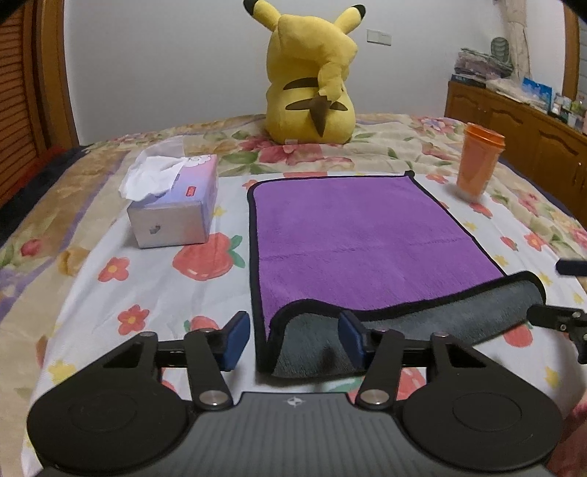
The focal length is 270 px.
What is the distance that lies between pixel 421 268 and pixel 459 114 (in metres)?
1.828

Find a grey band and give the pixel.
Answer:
(422, 323)

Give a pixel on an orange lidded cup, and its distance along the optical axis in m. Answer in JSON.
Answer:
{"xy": [479, 165], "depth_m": 0.375}

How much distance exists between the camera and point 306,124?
0.588 m

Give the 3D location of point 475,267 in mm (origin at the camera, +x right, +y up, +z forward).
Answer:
(213, -16, 276)

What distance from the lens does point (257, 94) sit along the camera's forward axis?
139.1cm

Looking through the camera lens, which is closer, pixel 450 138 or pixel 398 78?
pixel 450 138

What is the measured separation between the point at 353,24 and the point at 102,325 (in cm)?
88.8

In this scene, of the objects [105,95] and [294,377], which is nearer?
[294,377]

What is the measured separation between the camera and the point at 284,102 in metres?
0.588

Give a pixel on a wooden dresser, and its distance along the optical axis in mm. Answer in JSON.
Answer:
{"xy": [514, 125], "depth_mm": 1024}

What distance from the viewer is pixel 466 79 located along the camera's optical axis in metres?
1.287

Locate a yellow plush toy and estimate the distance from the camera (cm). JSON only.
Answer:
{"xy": [312, 81], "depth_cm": 55.7}

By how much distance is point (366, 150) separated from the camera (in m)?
0.614

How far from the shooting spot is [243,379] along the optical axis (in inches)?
7.04

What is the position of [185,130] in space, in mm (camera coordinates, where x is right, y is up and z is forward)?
(-364, 399, 766)

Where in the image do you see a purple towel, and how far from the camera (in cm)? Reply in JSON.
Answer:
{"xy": [360, 239], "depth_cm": 31.1}

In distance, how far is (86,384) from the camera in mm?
52

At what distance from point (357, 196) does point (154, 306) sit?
0.306 m

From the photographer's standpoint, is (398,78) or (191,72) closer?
(191,72)

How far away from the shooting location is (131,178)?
270 millimetres

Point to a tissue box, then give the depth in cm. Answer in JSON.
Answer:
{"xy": [172, 213], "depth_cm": 27.1}

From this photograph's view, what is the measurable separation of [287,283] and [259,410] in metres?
0.197
